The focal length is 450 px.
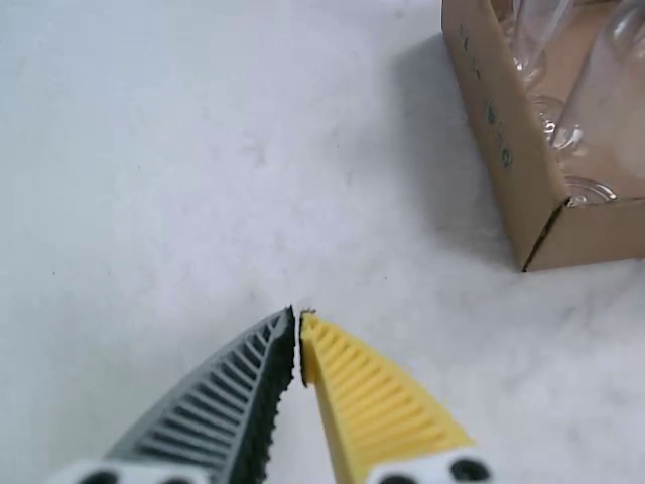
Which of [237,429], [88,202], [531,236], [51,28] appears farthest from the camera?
[51,28]

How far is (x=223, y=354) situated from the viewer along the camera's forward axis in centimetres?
11.4

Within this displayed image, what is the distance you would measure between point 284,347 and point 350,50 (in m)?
0.215

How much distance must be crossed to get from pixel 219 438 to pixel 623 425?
0.144 metres

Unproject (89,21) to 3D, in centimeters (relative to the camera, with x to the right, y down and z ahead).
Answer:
(-17.8, -16.8, 34.5)

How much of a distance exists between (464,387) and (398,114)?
5.78 inches

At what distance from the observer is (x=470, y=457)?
3.20 inches

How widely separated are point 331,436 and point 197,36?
0.297 meters

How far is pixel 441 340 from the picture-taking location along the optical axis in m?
0.183

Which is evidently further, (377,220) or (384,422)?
(377,220)

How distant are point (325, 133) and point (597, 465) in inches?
7.51

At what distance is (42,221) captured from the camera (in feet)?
0.842

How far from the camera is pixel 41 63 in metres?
0.331

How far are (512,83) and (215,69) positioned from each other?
0.630 ft

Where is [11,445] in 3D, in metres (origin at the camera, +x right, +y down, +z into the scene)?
(-0.136, 0.088, 0.197)

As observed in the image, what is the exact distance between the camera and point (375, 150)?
23.9cm

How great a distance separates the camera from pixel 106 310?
0.724 feet

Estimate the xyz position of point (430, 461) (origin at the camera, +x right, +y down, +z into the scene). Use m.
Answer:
(0.019, 0.038, 0.081)

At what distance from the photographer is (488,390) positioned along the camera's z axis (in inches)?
6.74

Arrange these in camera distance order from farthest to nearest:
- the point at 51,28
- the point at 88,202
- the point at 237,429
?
the point at 51,28 → the point at 88,202 → the point at 237,429

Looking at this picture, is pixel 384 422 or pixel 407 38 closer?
pixel 384 422

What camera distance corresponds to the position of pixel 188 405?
9.5 cm
